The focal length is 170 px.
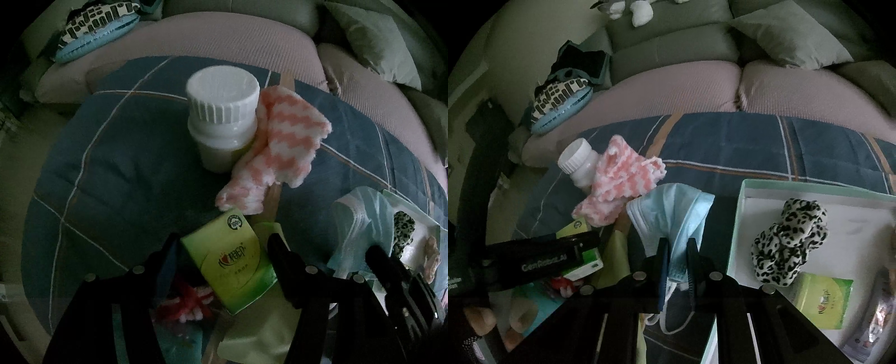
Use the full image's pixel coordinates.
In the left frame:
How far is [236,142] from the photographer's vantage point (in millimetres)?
126

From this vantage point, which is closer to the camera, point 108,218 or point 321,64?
point 108,218

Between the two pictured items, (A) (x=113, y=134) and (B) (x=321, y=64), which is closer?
(A) (x=113, y=134)

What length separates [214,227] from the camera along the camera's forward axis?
110 mm

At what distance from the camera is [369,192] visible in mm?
105

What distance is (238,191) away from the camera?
13.4cm

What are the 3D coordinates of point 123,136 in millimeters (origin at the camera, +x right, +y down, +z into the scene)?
(-127, -72, 185)

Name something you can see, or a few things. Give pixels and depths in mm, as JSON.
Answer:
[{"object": "green tissue pack", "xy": [230, 260], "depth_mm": 104}, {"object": "pale green pouch", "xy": [261, 331], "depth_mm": 113}, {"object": "white-capped bottle", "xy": [221, 117], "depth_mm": 100}]

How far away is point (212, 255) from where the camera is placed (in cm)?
10.4

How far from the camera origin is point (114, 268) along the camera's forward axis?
0.451ft

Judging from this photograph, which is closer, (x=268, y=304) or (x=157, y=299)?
(x=157, y=299)

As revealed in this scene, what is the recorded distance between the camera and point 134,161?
0.175 metres

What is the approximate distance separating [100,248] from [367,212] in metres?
0.252

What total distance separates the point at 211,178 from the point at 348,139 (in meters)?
0.208

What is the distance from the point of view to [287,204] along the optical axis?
16.7cm

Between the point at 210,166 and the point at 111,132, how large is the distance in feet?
0.494

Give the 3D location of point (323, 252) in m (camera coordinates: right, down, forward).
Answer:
(0.105, 0.062, 0.151)

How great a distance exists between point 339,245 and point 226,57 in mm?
367
